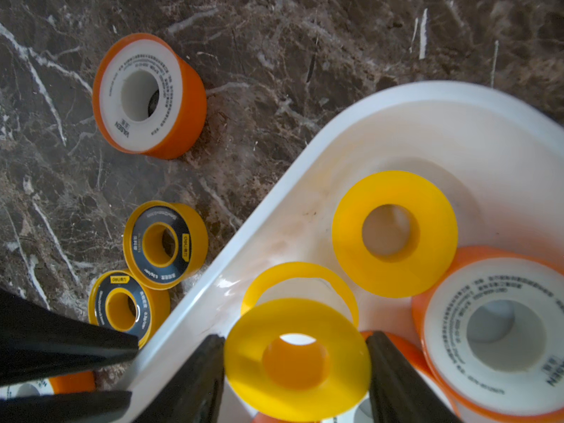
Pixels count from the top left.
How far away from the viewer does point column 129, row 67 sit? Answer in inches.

6.4in

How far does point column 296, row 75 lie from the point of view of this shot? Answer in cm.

15.3cm

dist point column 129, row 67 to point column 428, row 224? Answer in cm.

20.2cm

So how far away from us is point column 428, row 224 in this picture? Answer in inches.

4.3in

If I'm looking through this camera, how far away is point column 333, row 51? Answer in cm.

14.6cm

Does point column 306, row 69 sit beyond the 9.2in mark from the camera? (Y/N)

N

